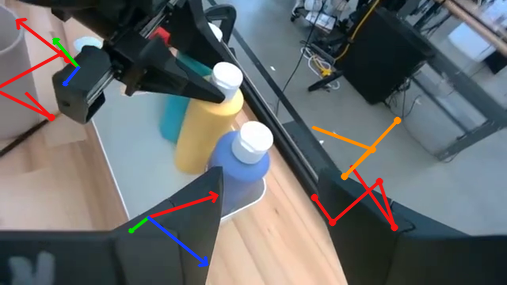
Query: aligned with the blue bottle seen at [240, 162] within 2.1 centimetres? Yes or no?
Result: no
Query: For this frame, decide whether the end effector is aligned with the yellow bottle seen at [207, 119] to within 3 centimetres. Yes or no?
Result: no
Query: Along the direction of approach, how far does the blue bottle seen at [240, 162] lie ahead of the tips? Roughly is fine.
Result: Roughly 9 centimetres.
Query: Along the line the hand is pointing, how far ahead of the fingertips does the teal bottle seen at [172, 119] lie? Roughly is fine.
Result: Still 22 centimetres.
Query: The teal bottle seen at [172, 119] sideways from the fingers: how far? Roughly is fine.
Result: Something like 11 centimetres to the left.
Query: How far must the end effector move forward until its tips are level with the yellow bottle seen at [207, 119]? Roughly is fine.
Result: Close to 14 centimetres.
